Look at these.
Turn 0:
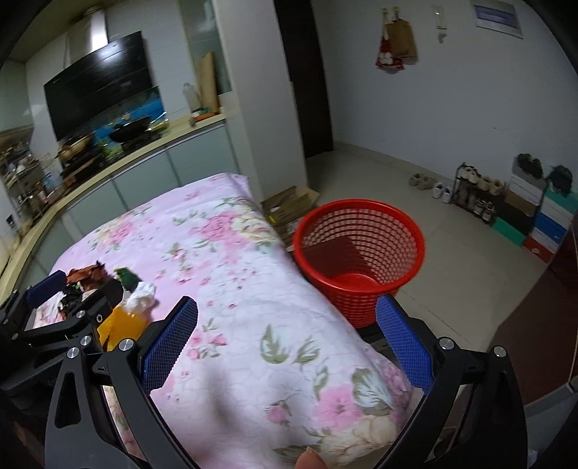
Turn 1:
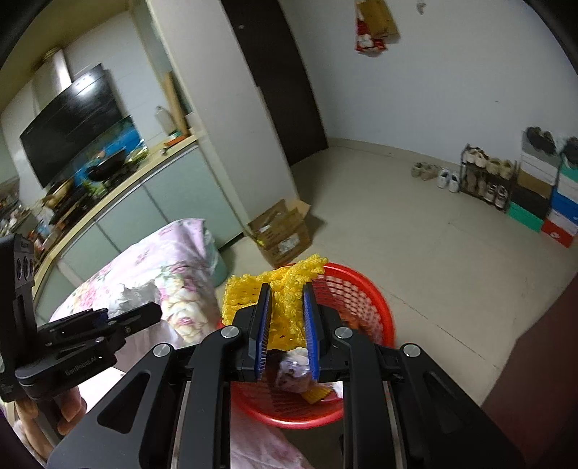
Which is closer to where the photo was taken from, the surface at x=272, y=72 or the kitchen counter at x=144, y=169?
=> From the camera's viewpoint, the closer of the surface at x=272, y=72 and the kitchen counter at x=144, y=169 is the kitchen counter at x=144, y=169.
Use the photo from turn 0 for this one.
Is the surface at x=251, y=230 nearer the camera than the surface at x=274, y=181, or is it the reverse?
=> Between the surface at x=251, y=230 and the surface at x=274, y=181, the one more in the foreground is the surface at x=251, y=230.
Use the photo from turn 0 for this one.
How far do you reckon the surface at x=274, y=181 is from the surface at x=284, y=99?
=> The segment joining the surface at x=274, y=181 and the surface at x=284, y=99 has a length of 0.47 meters.
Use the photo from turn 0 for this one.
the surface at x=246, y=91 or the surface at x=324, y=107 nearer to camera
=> Measured from the camera, the closer of the surface at x=246, y=91 and the surface at x=324, y=107 is the surface at x=246, y=91.
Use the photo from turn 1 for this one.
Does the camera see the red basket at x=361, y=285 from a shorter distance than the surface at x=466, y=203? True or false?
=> true
